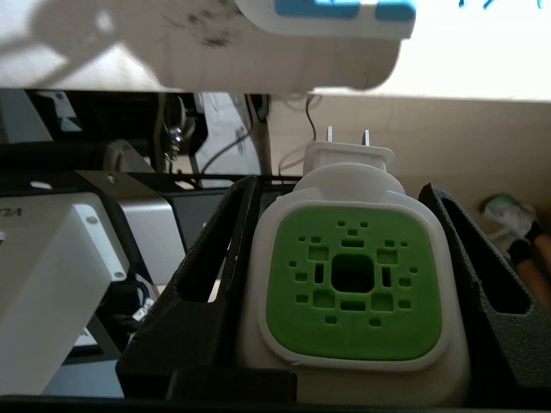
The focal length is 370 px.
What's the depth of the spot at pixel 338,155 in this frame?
12.0 cm
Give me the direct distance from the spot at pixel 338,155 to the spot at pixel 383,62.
9.9 cm
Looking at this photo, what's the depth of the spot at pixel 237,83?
19.6 cm
